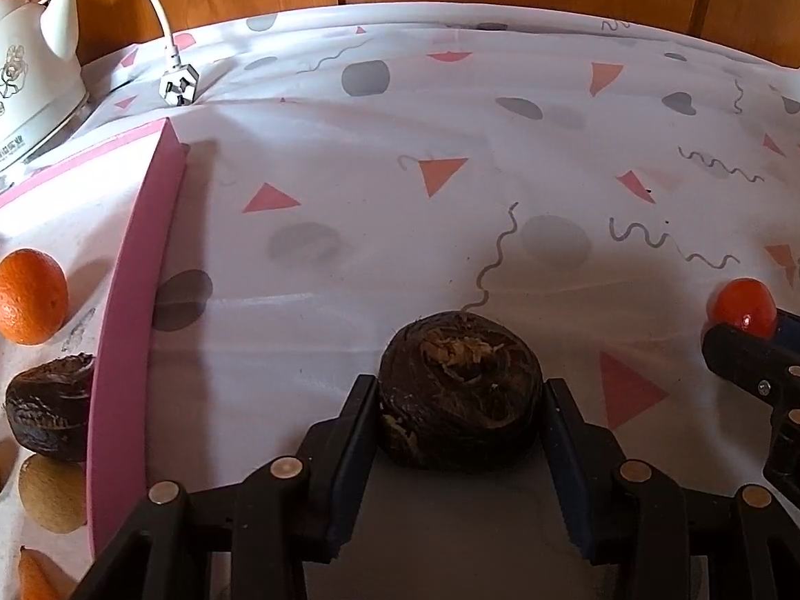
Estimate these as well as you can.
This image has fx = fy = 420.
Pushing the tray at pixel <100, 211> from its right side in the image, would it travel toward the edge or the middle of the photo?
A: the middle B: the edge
B
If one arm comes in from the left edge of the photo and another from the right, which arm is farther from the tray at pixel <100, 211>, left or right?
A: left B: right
B
